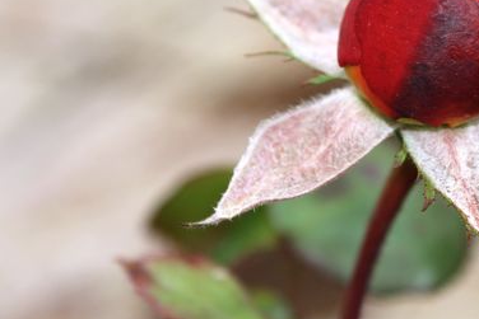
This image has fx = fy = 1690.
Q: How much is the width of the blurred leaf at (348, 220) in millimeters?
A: I'd say 22 millimetres.
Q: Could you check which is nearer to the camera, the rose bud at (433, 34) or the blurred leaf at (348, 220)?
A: The rose bud.
